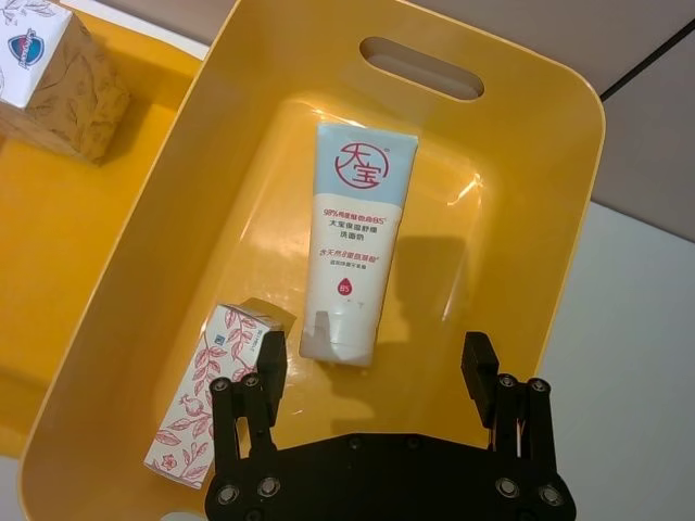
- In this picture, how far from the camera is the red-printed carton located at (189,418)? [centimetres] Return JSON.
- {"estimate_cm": 23.0}
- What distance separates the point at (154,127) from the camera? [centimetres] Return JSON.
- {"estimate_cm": 32.0}
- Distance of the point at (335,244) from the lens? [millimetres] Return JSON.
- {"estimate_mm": 256}
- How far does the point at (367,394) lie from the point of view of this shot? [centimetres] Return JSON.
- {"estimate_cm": 31.9}
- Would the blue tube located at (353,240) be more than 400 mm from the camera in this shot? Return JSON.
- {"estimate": false}
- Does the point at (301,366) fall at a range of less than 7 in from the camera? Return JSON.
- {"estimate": false}
